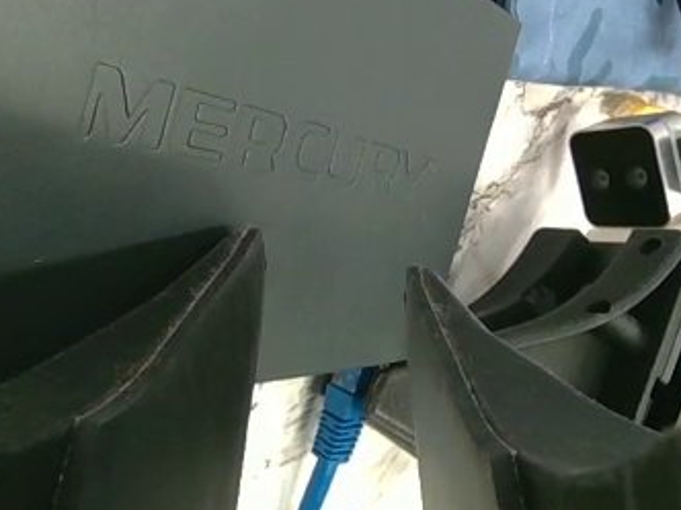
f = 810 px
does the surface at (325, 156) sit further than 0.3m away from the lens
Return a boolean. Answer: false
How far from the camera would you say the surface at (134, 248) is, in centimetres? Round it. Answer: Looks like 13cm.
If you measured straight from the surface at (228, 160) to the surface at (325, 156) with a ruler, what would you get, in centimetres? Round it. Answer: It comes to 3cm.
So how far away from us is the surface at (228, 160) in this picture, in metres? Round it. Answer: Maybe 0.14m.
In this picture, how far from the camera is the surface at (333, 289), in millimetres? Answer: That's 183mm.
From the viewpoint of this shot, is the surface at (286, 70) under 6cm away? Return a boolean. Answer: false
